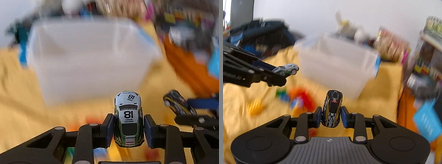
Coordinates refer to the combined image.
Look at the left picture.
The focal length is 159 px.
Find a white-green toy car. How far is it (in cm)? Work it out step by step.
Location: (128, 119)
Opposite edges: (115, 120), (142, 118)
Size in pixels = √((142 - 115)² + (120 - 118)²) = 27 px
Actual size ≈ 2.4 cm
Depth = focal length × actual size / size in pixels = 159 × 2.4 / 27 = 14.1 cm
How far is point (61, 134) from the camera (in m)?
0.084
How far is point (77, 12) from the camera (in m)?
0.626
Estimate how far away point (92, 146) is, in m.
0.077
